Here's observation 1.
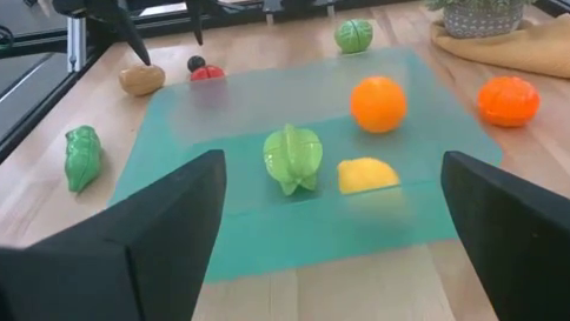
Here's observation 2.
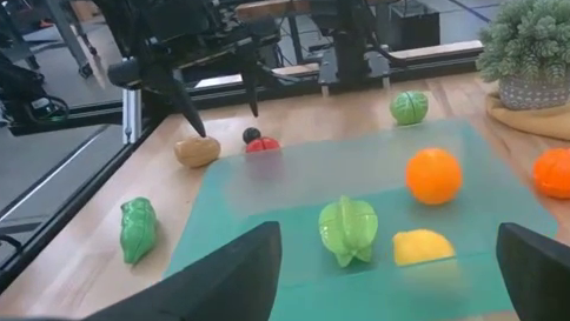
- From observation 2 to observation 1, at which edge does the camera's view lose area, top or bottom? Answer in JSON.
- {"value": "top"}
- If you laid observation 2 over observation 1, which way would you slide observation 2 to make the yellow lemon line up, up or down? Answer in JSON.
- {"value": "up"}
